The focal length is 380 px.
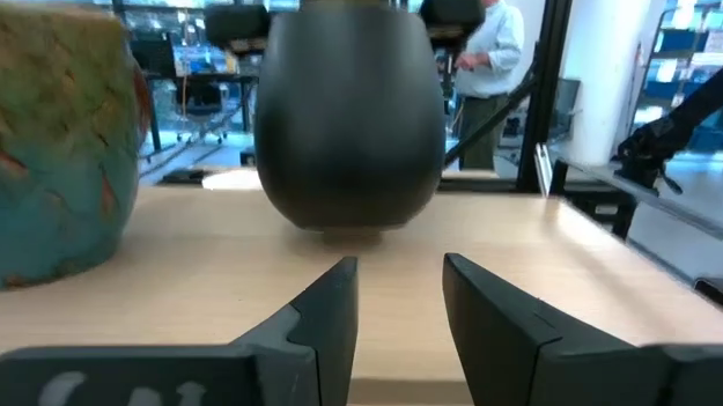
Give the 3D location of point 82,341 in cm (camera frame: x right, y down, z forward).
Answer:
(-10.3, 5.1, 13.7)

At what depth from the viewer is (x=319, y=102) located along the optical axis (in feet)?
0.551

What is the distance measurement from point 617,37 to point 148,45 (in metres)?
4.578

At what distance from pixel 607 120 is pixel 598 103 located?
0.704 feet

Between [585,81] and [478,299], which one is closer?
[478,299]

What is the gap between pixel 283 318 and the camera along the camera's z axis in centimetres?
6.7

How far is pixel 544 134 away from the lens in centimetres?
74.0

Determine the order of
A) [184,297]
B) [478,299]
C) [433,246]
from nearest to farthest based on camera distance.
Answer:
[478,299] < [184,297] < [433,246]

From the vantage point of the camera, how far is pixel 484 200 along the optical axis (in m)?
0.308

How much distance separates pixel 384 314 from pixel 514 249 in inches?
4.21

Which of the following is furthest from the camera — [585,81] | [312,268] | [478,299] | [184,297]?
[585,81]

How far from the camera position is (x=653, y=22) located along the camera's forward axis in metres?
3.735

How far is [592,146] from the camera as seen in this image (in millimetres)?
4155

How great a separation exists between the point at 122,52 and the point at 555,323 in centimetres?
20.3

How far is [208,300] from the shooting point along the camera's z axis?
6.53 inches

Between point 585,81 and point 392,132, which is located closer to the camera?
point 392,132

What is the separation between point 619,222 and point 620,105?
3988mm

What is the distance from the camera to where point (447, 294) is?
0.329ft

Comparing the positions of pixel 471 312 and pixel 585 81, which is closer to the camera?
pixel 471 312

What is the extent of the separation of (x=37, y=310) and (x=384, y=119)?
0.166 meters

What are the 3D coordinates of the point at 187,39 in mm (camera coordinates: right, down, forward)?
(-1734, -1629, 3746)

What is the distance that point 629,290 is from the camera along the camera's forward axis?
18.4 centimetres

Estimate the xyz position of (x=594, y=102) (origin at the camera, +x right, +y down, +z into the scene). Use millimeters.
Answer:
(2549, -1103, 4062)
